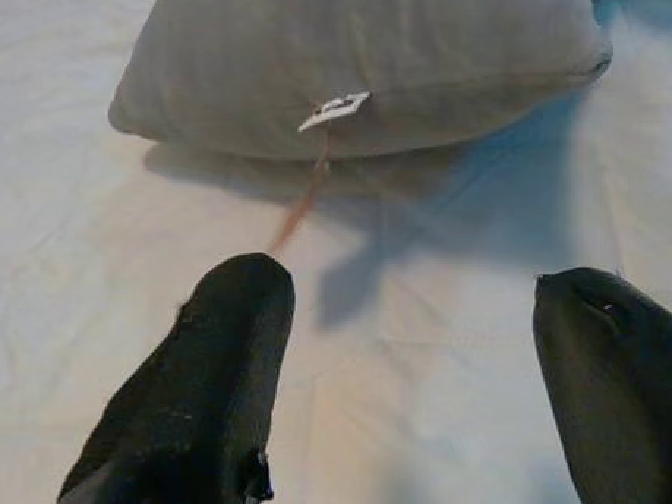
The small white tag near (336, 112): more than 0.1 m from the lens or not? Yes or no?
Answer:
Yes
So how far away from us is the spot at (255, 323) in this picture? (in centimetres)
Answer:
About 7.9 cm
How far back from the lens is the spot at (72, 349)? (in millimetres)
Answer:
About 335 mm
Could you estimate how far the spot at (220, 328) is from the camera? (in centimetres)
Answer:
About 7.6 cm
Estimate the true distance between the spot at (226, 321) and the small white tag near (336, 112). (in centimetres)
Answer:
About 17.4 cm
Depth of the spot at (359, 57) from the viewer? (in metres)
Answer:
About 0.227 m
